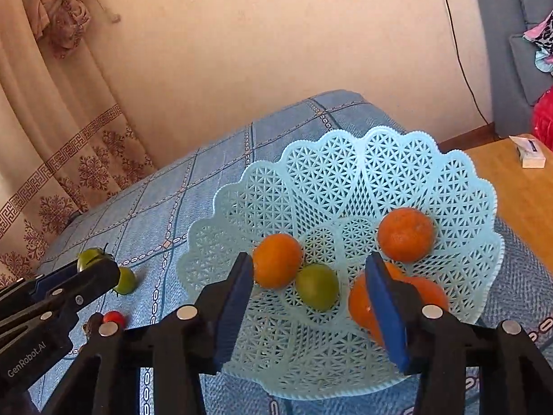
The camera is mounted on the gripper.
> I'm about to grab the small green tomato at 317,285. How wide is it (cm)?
Best guess: 2.8cm.
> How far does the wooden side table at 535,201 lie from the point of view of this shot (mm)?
Approximately 620mm.
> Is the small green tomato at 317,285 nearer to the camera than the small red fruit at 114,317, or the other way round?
The small green tomato is nearer.
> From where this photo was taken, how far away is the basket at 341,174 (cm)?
The camera is 25.2cm from the basket at 341,174.
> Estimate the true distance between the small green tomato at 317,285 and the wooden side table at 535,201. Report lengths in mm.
Around 813mm.
